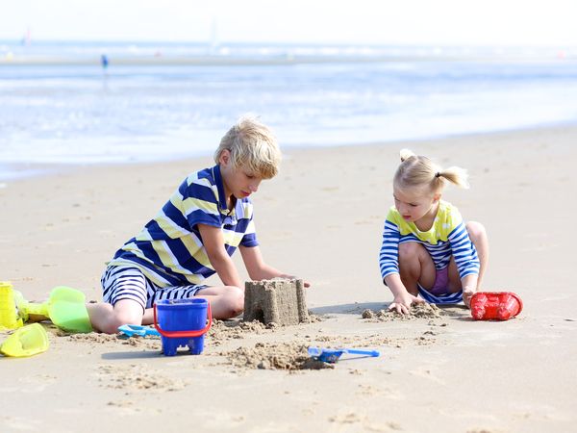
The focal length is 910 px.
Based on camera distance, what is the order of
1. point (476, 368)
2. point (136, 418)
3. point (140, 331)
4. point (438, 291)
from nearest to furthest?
point (136, 418) → point (476, 368) → point (140, 331) → point (438, 291)

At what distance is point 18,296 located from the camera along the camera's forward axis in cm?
462

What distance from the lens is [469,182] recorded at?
935 cm

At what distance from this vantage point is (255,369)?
3.51 metres

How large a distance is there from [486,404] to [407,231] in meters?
1.81

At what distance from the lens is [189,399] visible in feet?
10.3

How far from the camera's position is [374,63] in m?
52.1

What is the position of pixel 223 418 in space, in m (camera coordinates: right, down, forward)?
(-0.21, 0.65, 2.96)

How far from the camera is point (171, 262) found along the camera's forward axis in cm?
466

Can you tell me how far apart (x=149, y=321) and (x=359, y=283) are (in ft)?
4.78

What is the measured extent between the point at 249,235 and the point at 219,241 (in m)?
0.43

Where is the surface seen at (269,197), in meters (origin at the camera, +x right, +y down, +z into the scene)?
(-0.17, -0.17, 8.49)

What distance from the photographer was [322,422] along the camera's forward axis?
290 cm

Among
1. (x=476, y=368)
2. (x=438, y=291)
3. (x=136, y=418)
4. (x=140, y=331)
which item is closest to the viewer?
(x=136, y=418)

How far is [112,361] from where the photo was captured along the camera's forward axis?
369 centimetres

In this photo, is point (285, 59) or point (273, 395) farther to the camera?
point (285, 59)

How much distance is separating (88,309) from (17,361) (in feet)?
2.38

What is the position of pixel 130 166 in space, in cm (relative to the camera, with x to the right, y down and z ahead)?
(-183, -57, 1055)

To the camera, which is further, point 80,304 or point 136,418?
point 80,304

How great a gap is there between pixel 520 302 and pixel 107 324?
1.98m

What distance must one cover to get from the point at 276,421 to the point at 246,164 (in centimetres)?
173

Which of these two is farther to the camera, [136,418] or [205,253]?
[205,253]

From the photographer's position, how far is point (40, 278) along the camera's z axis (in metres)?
5.59
